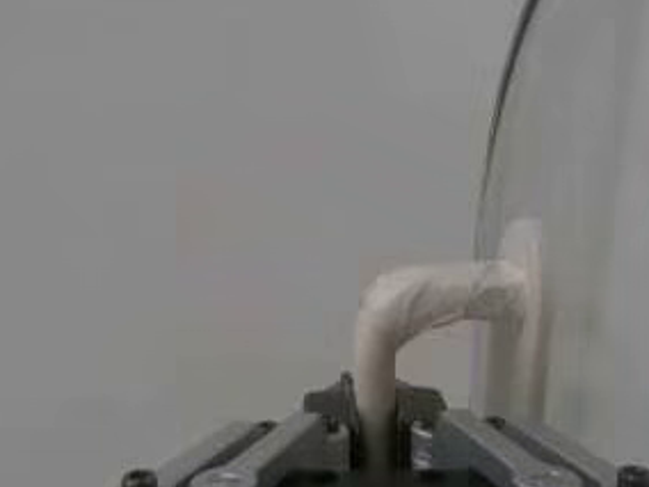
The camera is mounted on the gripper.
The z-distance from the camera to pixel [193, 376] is 49.8 cm.
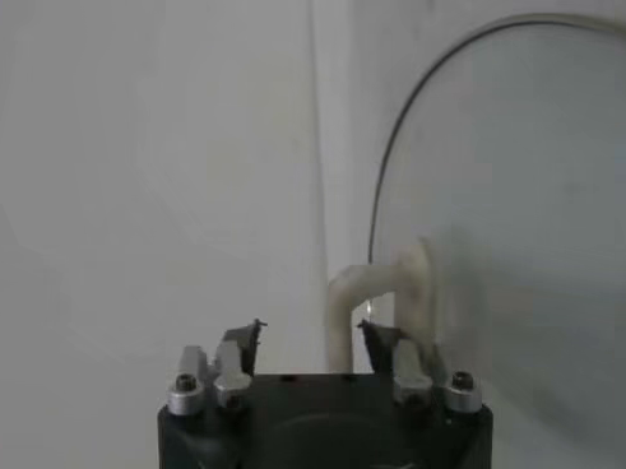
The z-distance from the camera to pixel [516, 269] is 18.0 cm.
